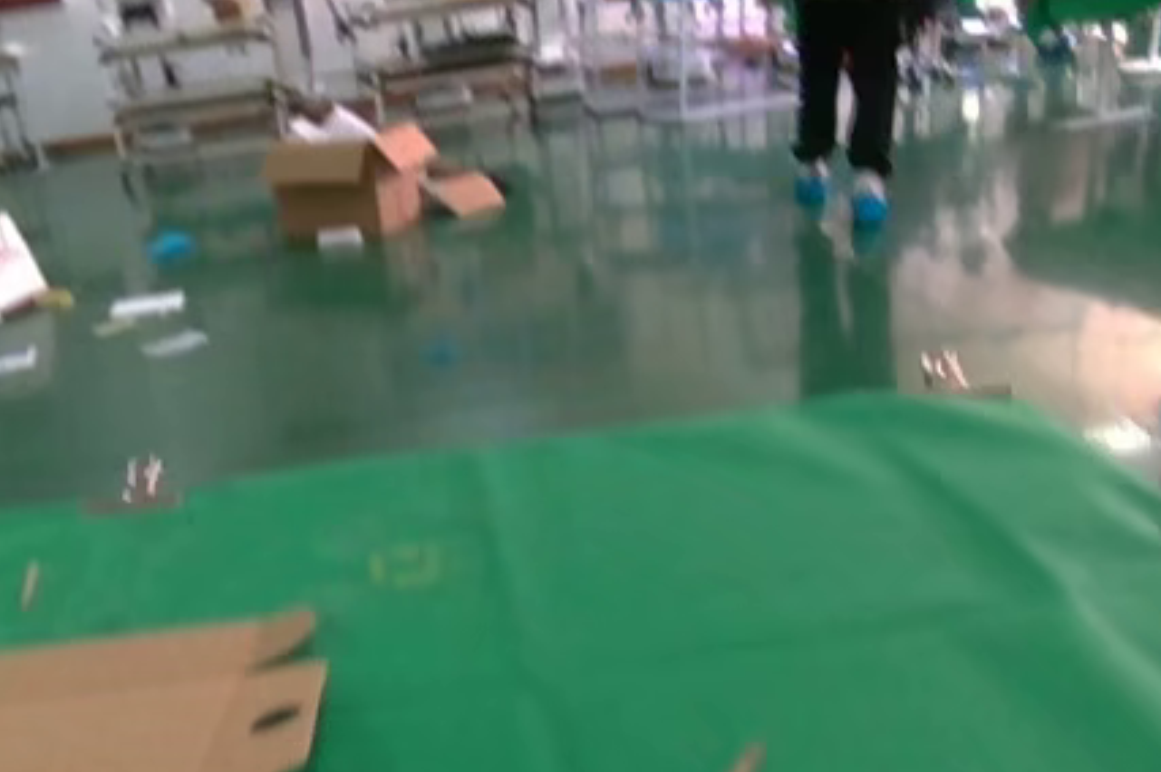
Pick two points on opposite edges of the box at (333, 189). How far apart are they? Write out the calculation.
True span: about 60.3 cm
Opposite edges: (276, 198), (418, 178)
Span in the image = sqrt((418 - 276)^2 + (198 - 178)^2) = 143 px
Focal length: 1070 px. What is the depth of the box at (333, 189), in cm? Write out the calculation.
Distance from the camera = focal length * true span / span in the image = 1070 * 60.3 / 143 = 451.2 cm
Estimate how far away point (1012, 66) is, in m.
6.241
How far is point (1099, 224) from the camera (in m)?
3.772
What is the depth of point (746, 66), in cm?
672.1
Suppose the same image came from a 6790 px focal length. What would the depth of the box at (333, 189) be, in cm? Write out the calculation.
Distance from the camera = focal length * true span / span in the image = 6790 * 60.3 / 143 = 2863.2 cm
